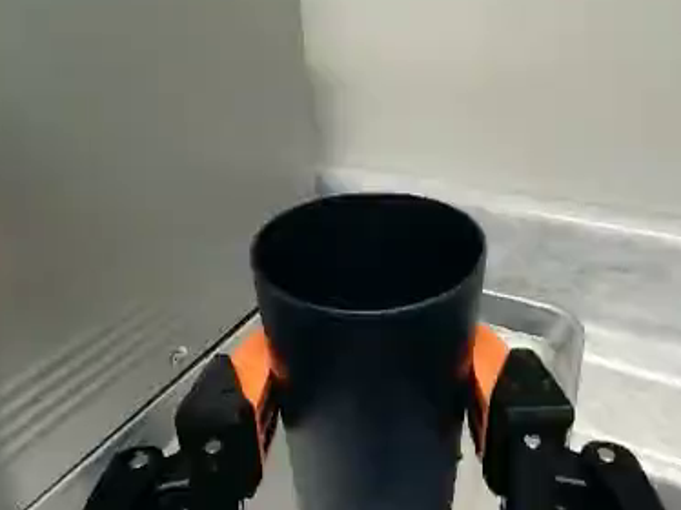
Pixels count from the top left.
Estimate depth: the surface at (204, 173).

272 mm

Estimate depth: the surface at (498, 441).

125 mm

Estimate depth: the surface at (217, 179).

280 mm

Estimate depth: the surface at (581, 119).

314 mm

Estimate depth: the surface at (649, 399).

287 mm

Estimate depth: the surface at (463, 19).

325 mm

